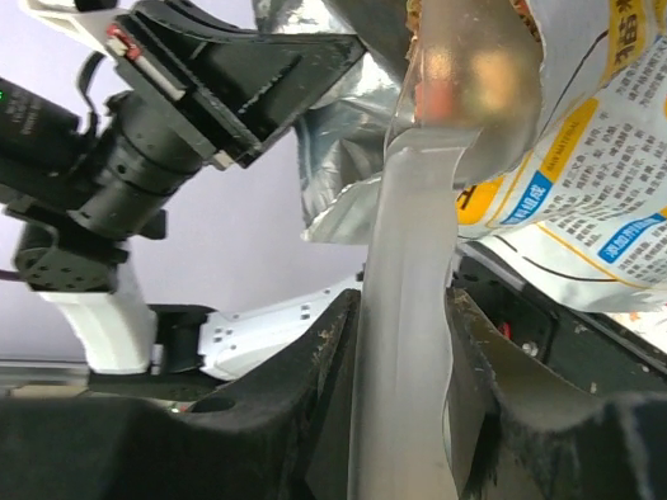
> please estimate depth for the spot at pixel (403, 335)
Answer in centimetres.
12.9
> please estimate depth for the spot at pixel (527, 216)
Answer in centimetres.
24.4
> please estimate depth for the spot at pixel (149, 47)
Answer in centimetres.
29.9
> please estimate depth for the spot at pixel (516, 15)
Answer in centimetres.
15.3
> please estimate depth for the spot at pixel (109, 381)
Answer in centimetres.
58.2
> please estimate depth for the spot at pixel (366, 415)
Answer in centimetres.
12.0
